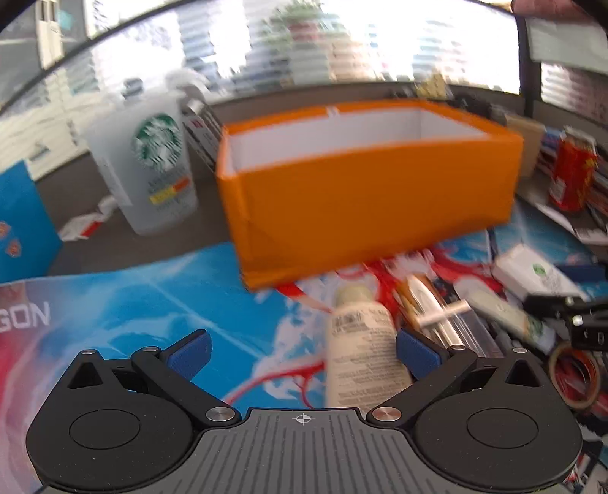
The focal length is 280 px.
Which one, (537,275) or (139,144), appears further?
(139,144)

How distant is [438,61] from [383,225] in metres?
0.46

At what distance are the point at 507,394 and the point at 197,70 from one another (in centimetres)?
54.1

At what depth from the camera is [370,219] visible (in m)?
0.21

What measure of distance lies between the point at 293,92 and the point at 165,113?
240 mm

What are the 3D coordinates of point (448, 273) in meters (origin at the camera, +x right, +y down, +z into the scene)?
(0.122, 0.010, 0.221)

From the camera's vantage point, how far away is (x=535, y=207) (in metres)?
0.28

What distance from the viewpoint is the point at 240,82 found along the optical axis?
0.41m

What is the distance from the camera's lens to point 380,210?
207 mm

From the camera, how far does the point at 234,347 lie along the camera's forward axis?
0.638 ft

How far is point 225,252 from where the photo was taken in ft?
0.94

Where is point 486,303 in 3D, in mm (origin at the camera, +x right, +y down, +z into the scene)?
(136, 31, 180)

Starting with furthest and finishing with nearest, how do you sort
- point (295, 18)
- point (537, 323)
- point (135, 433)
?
point (295, 18), point (537, 323), point (135, 433)

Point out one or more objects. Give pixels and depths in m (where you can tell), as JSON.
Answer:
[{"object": "orange box", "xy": [372, 205], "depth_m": 0.203}, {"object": "tape roll", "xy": [574, 376]}, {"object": "cream bottle", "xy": [361, 357]}]

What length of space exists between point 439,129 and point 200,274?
361 mm

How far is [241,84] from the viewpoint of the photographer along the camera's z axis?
16.11 inches

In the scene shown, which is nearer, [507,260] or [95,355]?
[95,355]

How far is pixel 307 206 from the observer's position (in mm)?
193
